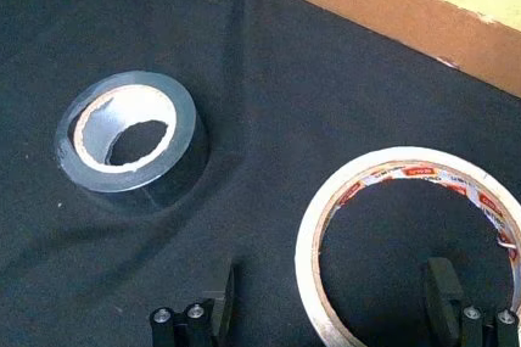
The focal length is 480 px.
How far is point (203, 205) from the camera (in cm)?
20.2
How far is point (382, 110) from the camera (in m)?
0.221
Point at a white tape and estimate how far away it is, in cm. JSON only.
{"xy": [436, 167], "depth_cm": 19.6}
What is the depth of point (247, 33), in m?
0.252
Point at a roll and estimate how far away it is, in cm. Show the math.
Location: (122, 102)
Edge pixels: (83, 90), (185, 191)
Size in pixels = √((185 - 83)² + (191 - 90)²) = 144 px
Physical size ≈ 6.4 cm
Distance = focal length × physical size / size in pixels = 480 × 6.4 / 144 = 21.3 cm
